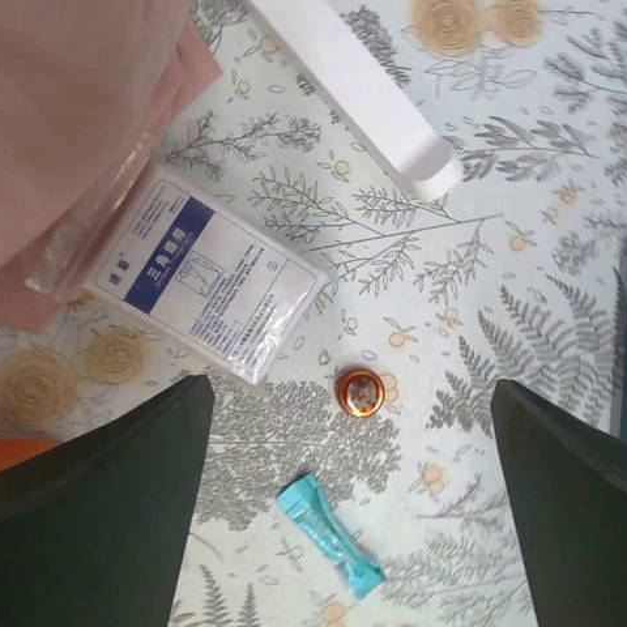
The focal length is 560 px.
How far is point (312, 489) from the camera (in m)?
0.301
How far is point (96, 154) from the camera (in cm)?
19.0
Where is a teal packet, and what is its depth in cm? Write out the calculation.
Pixel: (303, 502)
Endpoints: (291, 484), (373, 587)
Size in pixels = √((373 - 291)² + (587 - 484)²) = 132 px
Physical size ≈ 7.4 cm
Distance = focal length · physical size / size in pixels = 560 · 7.4 / 132 = 31.4 cm
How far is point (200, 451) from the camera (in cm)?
13.8
